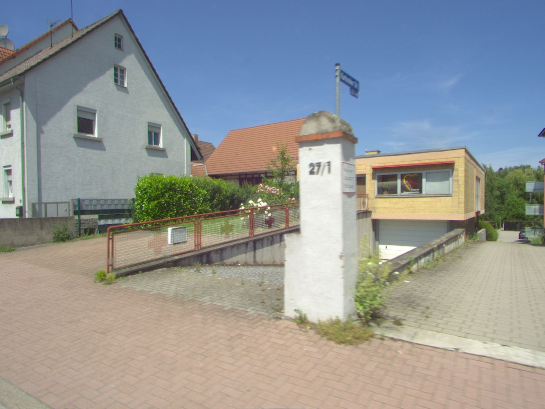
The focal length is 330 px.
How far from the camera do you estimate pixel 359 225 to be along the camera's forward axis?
4.07 metres

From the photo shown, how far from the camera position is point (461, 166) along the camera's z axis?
15685 mm

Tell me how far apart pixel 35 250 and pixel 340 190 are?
10423 millimetres

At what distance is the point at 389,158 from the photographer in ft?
57.9

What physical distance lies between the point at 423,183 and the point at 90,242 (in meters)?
17.5

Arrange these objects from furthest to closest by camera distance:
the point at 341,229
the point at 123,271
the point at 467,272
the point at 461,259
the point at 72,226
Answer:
the point at 72,226 > the point at 461,259 > the point at 467,272 > the point at 123,271 > the point at 341,229

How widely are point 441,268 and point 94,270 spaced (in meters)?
8.18

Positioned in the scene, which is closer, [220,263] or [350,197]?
[350,197]

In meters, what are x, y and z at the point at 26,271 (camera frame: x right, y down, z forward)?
(-5.41, 1.42, 7.41)

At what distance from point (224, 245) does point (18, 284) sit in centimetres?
443

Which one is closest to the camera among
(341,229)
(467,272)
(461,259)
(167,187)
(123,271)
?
(341,229)

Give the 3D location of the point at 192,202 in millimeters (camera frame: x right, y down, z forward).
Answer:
(-3694, -60, 15471)

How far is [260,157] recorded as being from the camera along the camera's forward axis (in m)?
30.5

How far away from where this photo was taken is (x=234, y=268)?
8.04m

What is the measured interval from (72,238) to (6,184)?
673 cm

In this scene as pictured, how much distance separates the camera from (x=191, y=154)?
22.1 meters

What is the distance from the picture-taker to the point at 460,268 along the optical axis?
8.39 meters

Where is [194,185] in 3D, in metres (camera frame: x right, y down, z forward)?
(-3.67, -0.85, 15.84)

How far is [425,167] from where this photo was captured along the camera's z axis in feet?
54.4

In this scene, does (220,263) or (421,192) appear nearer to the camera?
(220,263)

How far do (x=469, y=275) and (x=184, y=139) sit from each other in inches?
721

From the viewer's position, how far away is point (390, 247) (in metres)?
18.3

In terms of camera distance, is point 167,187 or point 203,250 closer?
point 203,250
